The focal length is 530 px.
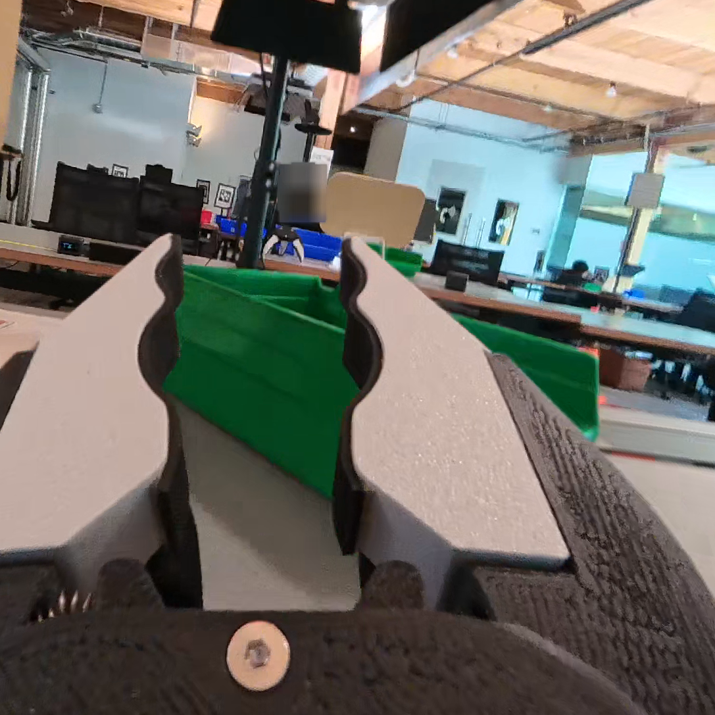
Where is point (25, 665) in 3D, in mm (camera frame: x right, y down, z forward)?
(-32, 28, 49)

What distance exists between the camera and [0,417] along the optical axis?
0.242ft

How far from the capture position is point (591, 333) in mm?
2083

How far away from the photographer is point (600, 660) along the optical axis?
0.208 feet

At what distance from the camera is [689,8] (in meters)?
4.94

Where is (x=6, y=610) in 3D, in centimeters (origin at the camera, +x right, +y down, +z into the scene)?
(-3.9, 2.7, 5.5)

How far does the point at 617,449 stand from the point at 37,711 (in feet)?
2.14

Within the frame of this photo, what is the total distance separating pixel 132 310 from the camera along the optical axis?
0.10m

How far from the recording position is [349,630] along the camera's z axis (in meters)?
0.06

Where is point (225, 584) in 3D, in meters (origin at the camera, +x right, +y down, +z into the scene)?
(-0.061, 0.095, 0.236)

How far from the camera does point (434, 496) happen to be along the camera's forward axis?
0.07 meters

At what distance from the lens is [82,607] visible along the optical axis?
6.6 cm

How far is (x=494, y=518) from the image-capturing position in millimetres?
74
